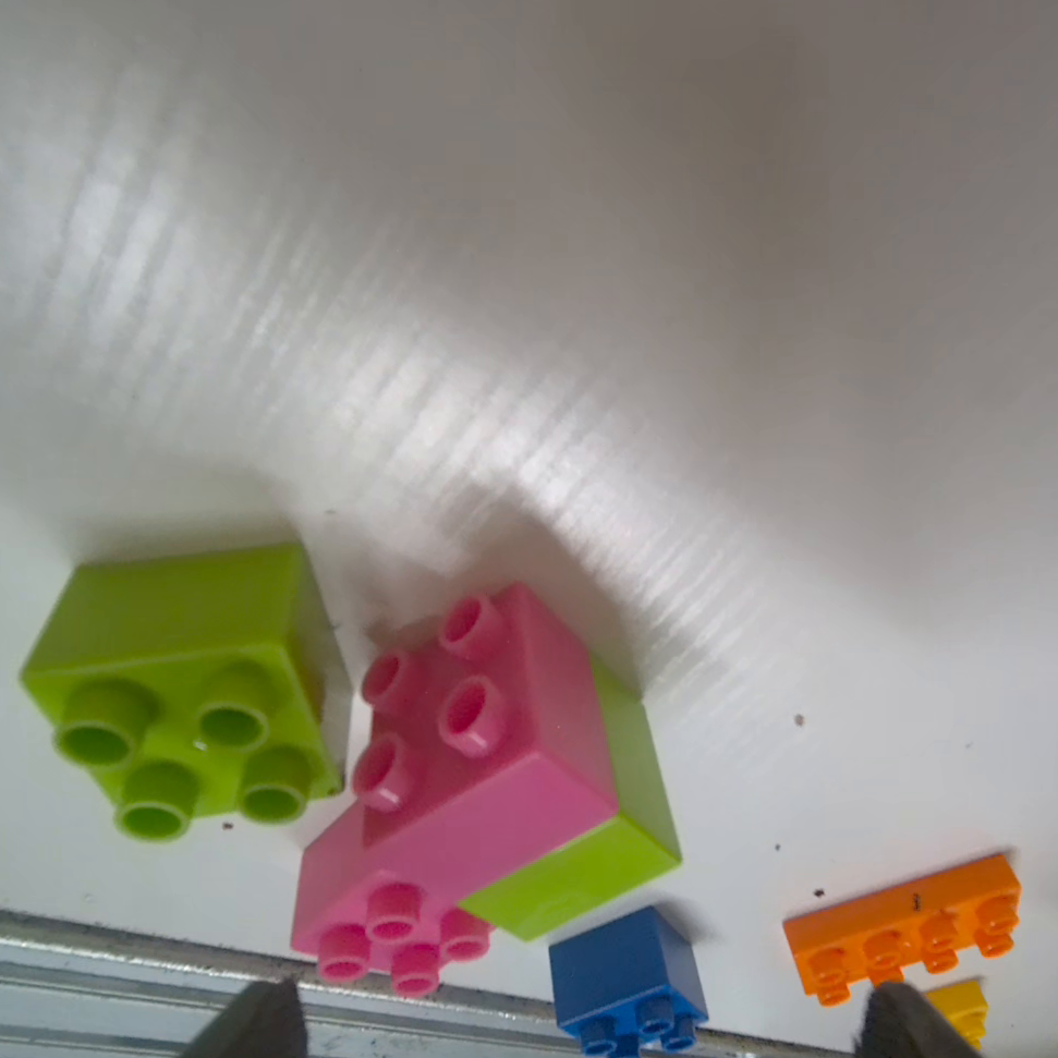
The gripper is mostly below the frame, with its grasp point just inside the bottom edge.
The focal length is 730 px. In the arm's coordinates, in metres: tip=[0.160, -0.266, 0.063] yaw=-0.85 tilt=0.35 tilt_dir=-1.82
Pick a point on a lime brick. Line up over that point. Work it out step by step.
Lime brick: pixel (184, 692)
Where the gripper would land: (547, 853)
Gap right in the picture ≈ -0.044 m
Gap up in the picture ≈ 0.032 m
Picture right, in the arm's axes = (cos(yaw), sin(yaw)) = (cos(-0.85), sin(-0.85)) = (0.660, -0.751)
Picture up, in the arm's axes = (-sin(yaw), cos(yaw)) = (0.751, 0.660)
Move = gap right × picture right + gap up × picture up = -0.044 × (0.660, -0.751) + 0.032 × (0.751, 0.660) = (-0.005, 0.054) m
Target = tip + move = (0.160, -0.266) + (-0.005, 0.054) = (0.155, -0.212) m
Length of the move = √((-0.005)² + 0.054²) = 0.054 m
Already lined up (within 0.02 m)? 0.054 ≥ 0.02, so no
